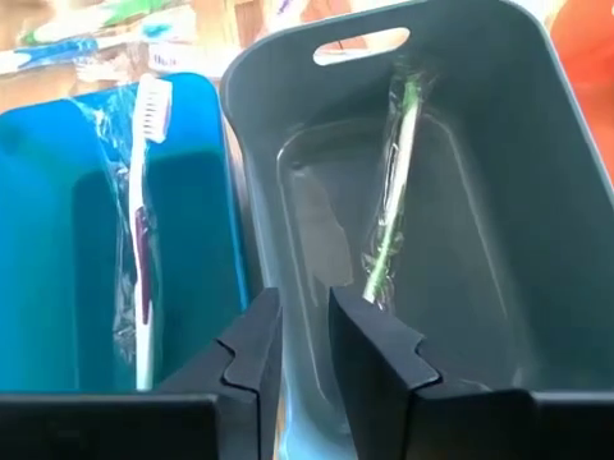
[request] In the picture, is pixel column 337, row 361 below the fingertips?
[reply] Yes.
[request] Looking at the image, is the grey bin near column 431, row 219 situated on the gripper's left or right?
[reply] I'd say right.
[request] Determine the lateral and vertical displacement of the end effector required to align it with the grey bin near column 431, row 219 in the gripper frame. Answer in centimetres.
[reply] Move 8.0cm right and 2.1cm down.
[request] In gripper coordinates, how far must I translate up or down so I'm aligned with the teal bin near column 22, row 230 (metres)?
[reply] It's 0.025m down.
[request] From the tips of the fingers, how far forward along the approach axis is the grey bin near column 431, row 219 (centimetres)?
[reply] 12.7cm more.
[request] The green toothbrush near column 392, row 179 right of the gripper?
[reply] Yes.
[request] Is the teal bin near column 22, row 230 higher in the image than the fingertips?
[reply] Yes.
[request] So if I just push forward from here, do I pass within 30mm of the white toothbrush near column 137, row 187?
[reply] No.
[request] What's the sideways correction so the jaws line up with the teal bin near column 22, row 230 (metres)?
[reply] That's 0.149m left.
